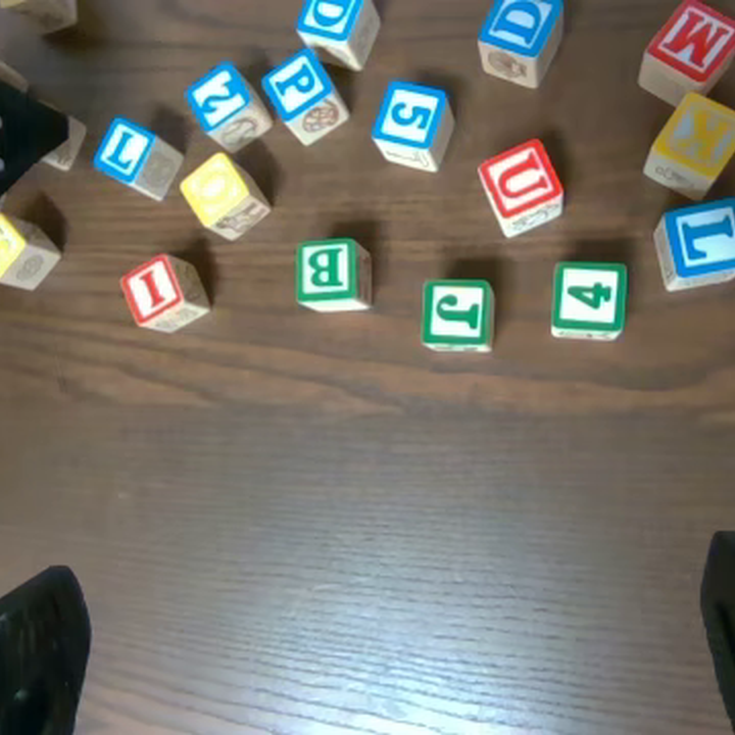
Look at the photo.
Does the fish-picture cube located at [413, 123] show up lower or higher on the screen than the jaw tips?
higher

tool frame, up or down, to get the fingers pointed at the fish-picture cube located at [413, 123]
up

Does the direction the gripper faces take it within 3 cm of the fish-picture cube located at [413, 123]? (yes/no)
no

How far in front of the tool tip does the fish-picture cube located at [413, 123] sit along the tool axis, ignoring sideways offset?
around 26.3 cm

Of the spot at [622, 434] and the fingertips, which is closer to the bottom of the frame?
the fingertips

